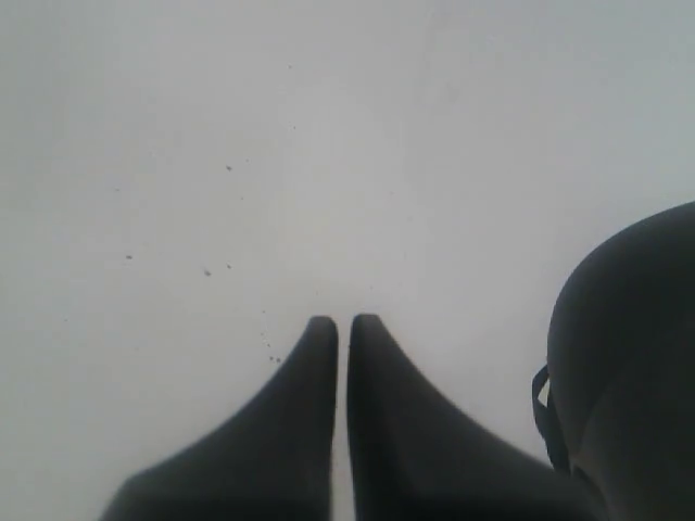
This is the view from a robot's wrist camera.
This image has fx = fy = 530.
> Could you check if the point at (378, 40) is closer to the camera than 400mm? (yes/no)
No.
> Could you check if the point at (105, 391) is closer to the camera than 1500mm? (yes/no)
Yes.
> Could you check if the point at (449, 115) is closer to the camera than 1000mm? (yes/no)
Yes.
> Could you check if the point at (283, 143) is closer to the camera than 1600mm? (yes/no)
Yes.
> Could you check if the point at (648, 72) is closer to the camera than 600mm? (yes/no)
No.
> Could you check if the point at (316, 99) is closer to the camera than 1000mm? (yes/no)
Yes.
